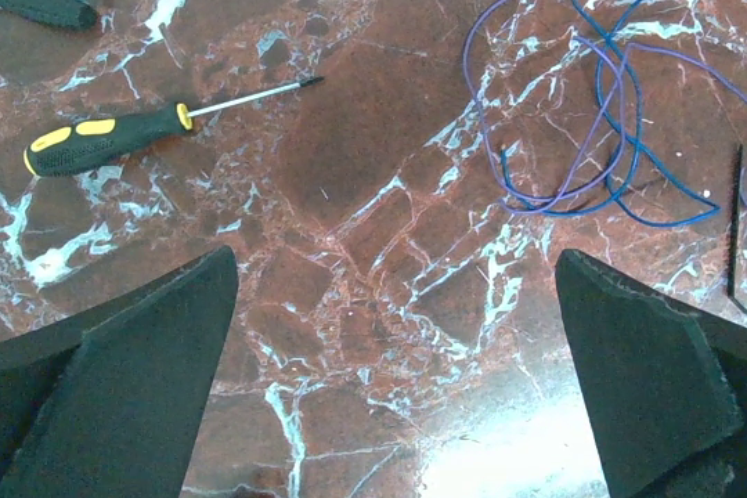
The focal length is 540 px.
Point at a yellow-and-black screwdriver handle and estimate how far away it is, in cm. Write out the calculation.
Position in the image: (80, 147)
Edges: (25, 162), (190, 117)
Span in the image = √((190 − 25)² + (162 − 117)²) = 171 px
True span ≈ 8.6 cm
Distance from the camera = focal length × true span / span in the image = 540 × 8.6 / 171 = 27.2 cm
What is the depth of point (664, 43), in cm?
28.6
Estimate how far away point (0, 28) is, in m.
0.303
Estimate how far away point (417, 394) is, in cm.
28.1
